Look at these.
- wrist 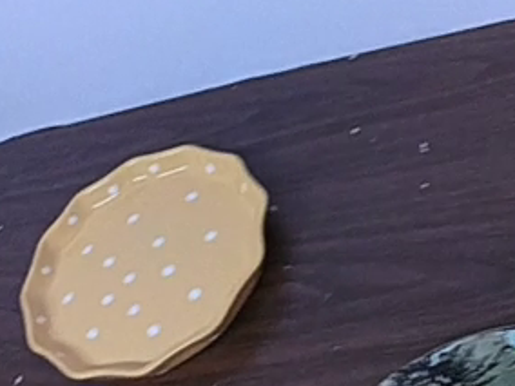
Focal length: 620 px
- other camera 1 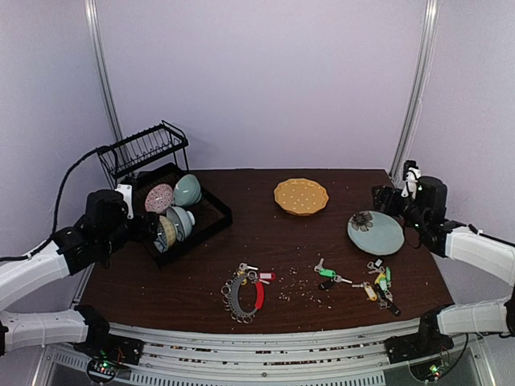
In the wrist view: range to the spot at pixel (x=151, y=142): 543 mm.
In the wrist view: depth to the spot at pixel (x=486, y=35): 469 mm.
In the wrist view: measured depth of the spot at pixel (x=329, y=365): 334 mm.
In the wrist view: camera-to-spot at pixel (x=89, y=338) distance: 399 mm.
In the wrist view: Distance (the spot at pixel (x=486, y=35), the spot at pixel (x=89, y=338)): 383 mm.
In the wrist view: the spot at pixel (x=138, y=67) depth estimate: 564 mm.
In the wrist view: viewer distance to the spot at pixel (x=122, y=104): 600 mm.
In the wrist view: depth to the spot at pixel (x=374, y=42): 507 mm.
